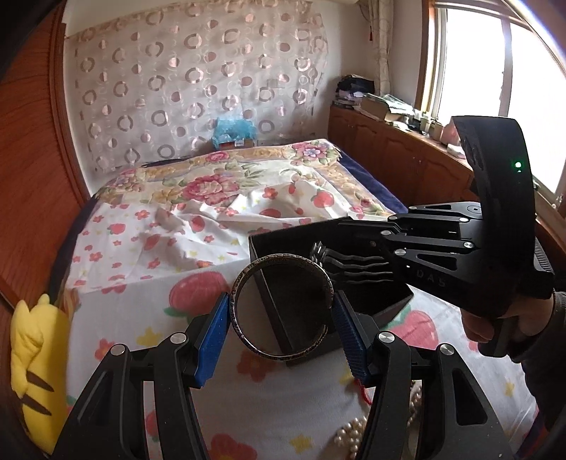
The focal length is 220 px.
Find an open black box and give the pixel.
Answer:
[261,251]

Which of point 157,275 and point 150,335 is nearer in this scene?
point 150,335

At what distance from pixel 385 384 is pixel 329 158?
1.291 m

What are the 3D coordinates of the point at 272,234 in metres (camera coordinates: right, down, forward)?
(-0.010, -0.007, 0.231)

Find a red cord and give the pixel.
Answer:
(364, 393)

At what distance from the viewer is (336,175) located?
1.072 meters

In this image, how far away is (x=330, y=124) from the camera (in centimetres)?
197.9

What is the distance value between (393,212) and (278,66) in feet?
5.205

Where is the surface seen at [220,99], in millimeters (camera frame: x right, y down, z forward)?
(-534, -1210, 1523)

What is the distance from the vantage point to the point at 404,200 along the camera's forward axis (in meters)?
1.407

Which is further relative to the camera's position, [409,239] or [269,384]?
[269,384]

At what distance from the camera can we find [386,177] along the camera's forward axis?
1.513m

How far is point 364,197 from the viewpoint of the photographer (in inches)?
36.46

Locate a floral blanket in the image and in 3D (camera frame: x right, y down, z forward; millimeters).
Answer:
(219, 184), at (-296, -264, 970)

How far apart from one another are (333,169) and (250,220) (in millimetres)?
636

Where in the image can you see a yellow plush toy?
[32, 361]

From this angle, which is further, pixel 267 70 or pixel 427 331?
pixel 267 70

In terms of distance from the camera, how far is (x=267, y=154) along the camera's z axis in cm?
119.7

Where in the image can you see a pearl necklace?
[353,435]

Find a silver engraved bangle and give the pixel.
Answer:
(247,276)

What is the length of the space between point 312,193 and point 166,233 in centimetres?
52.0

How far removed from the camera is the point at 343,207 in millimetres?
713

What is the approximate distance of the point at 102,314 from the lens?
0.193 m
